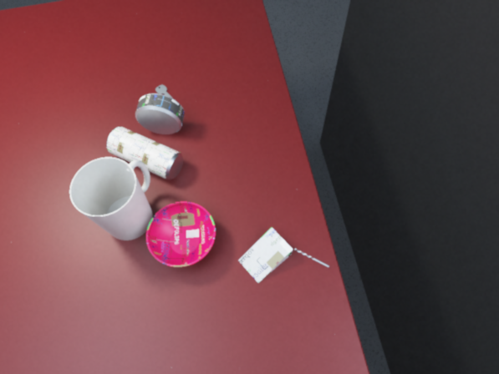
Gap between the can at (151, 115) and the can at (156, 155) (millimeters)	21
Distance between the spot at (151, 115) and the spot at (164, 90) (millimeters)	120
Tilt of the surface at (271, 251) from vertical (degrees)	71
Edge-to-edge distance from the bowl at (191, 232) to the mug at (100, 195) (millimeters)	11
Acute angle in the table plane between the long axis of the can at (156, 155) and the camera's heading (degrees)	58
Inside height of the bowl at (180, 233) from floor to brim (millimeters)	36
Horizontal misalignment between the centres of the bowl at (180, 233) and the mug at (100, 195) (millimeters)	110
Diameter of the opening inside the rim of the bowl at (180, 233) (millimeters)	107
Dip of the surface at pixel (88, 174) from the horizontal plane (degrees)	87
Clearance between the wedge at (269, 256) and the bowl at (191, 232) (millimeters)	53
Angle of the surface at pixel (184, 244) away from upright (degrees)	90
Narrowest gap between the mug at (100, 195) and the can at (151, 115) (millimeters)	108
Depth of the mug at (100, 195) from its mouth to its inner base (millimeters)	121
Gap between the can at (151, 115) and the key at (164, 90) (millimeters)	47
